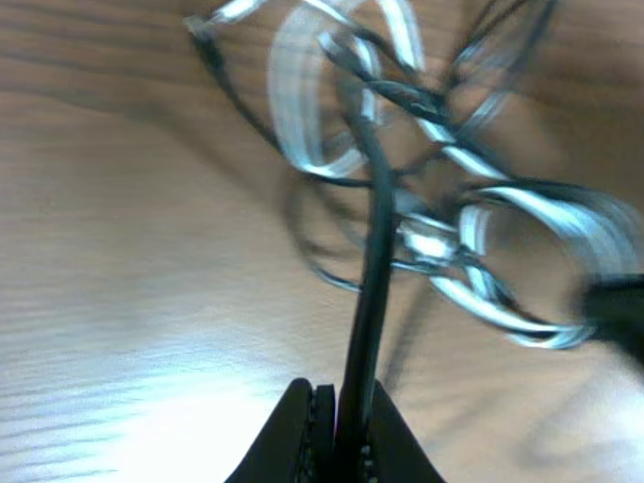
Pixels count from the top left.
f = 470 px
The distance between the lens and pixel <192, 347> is 240 millimeters.
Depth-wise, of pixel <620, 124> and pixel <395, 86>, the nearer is pixel <395, 86>.
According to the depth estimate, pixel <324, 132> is 266 millimeters from the camera.
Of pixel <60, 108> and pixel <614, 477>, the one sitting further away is pixel <614, 477>.
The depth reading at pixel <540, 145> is 317 millimeters.
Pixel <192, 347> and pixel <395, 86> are 188 millimeters apart.
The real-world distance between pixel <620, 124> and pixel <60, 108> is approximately 366 millimeters.
